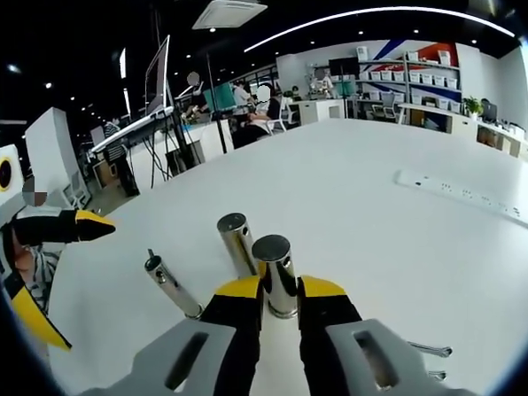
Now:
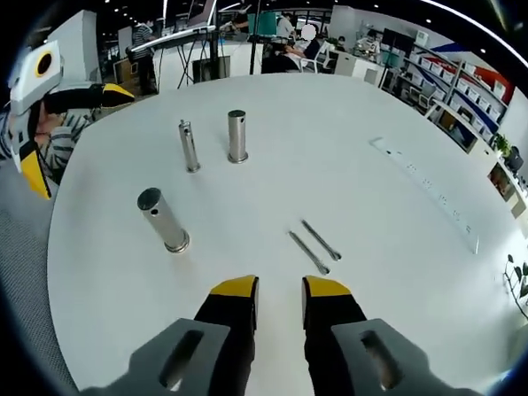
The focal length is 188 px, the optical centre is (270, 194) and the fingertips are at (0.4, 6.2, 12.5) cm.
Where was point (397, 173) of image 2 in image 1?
[433, 199]
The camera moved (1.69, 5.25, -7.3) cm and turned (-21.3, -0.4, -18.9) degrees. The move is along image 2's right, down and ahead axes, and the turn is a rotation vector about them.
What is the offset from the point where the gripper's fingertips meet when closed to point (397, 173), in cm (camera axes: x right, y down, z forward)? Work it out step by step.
Match in image 1: (433, 199)
Lens distortion: too large to triangulate
Depth by eye ≈ 25.6 cm
Right of the camera ≈ 20.8 cm
Down from the camera ≈ -3.5 cm
Offset = (right, down, depth) - fingertips = (20.8, -3.5, 25.6) - (0.4, 6.2, 12.5) = (20.4, -9.7, 13.1) cm
Between the fingers? no
